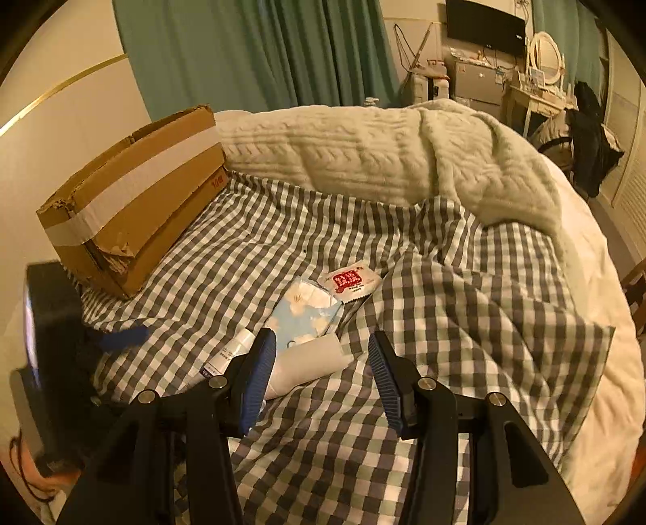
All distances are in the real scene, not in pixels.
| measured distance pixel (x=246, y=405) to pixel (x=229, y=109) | 161cm |
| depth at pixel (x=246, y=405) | 7cm |
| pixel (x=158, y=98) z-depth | 70cm |
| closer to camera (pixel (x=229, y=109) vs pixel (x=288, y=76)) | pixel (x=229, y=109) |
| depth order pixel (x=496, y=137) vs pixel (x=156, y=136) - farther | pixel (x=496, y=137) |
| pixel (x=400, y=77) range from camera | 154cm |
